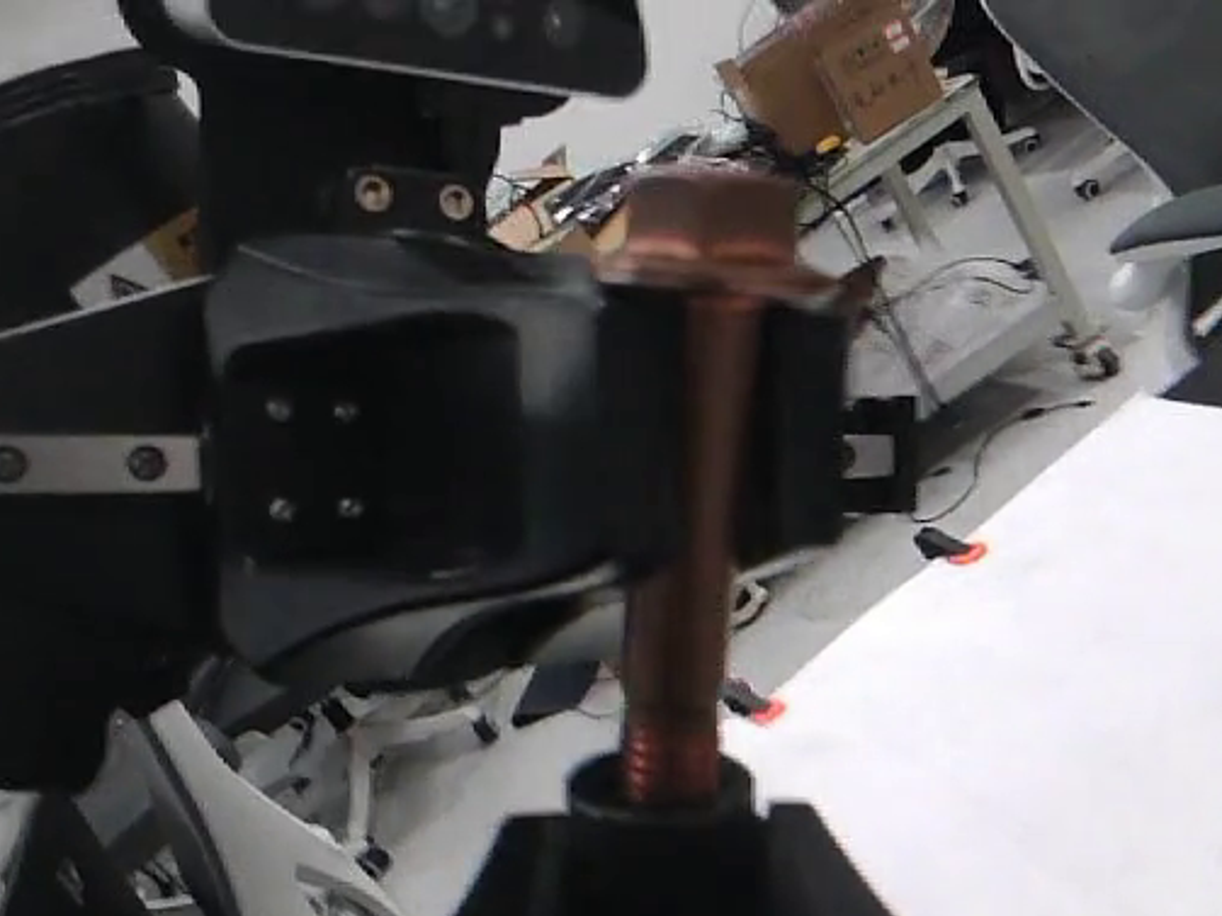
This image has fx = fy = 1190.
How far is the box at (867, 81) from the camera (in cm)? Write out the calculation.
Physical span ≈ 22.7 cm
Edges: (834, 98), (924, 54)
Span in the image = sqrt((924 - 834)^2 + (98 - 54)^2) = 100 px
Distance from the camera = focal length * physical span / span in the image = 1190 * 22.7 / 100 = 270.1 cm
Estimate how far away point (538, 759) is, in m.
2.738
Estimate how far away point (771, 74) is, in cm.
296.3
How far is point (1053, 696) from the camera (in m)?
0.597
